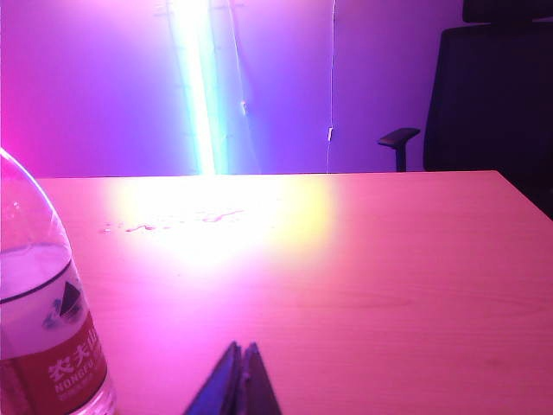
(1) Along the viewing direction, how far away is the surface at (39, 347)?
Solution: roughly 221 millimeters
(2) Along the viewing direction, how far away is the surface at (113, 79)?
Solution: roughly 1865 millimeters
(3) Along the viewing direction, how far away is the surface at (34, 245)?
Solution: roughly 215 millimeters
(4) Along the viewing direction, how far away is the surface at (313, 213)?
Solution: roughly 571 millimeters
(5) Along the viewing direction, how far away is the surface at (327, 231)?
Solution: roughly 520 millimeters
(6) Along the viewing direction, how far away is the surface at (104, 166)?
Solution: roughly 2064 millimeters
